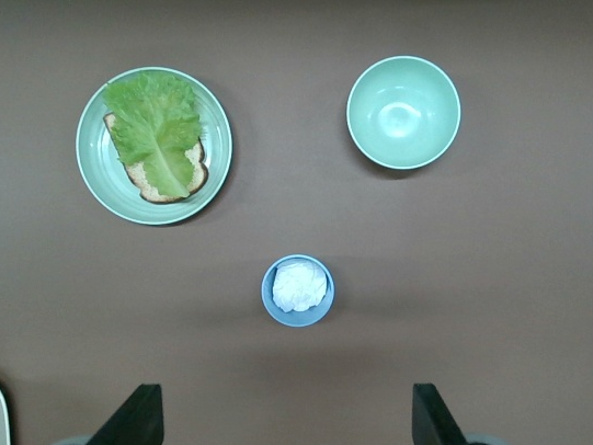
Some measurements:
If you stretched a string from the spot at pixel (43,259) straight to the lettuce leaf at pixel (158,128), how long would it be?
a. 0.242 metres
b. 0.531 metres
a
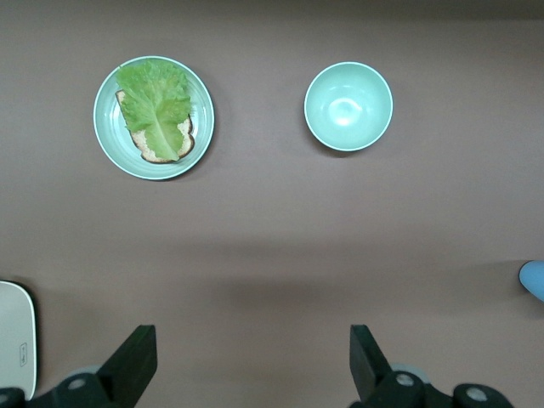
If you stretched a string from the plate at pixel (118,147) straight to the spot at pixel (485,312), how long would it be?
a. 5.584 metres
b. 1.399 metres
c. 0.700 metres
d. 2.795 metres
c
